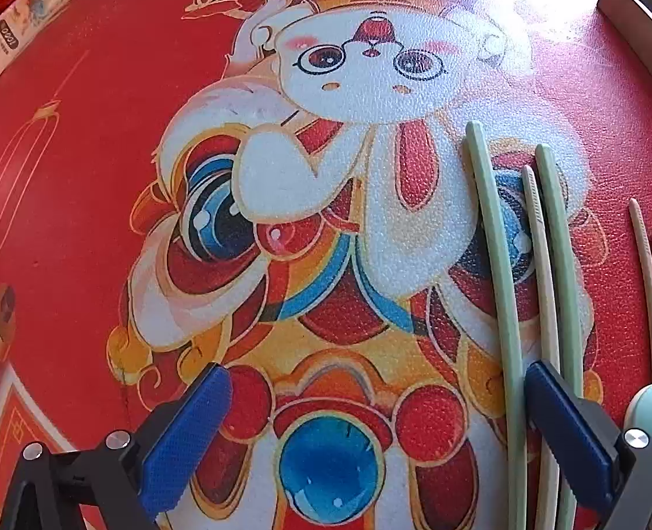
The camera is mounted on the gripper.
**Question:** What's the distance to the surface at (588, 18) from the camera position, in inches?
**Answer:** 7.1 inches.

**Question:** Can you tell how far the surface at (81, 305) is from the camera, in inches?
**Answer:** 5.5 inches.

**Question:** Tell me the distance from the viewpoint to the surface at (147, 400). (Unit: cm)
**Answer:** 12.1 centimeters.

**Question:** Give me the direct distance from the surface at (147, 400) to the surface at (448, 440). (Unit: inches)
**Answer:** 4.4 inches.

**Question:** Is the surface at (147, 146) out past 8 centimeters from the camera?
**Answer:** Yes.

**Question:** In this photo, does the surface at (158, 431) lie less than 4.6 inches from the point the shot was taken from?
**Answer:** Yes.

